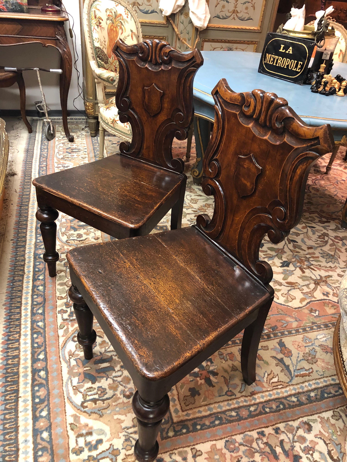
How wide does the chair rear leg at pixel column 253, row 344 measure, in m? 0.049
